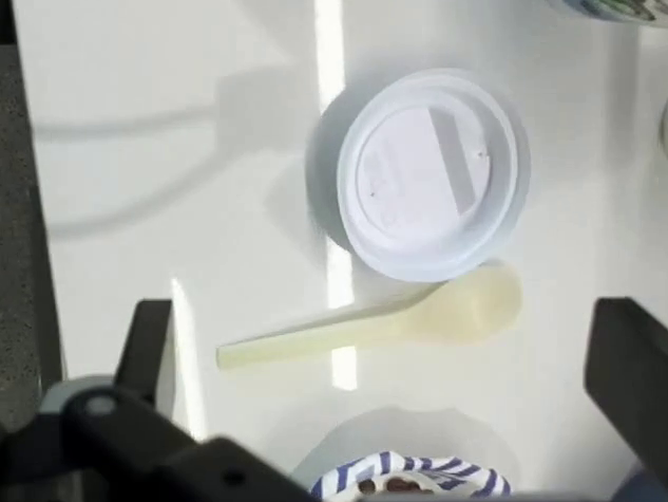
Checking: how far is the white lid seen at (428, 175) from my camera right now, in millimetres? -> Estimated at 359 millimetres.
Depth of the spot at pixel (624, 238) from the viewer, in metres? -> Its depth is about 0.408 metres.
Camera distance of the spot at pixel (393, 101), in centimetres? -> About 34.4 centimetres.
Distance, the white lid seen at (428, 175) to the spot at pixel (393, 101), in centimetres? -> Around 3.9 centimetres, point to point.
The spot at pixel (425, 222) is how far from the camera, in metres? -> Approximately 0.363 metres.
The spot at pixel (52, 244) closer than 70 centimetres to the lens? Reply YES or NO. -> YES.
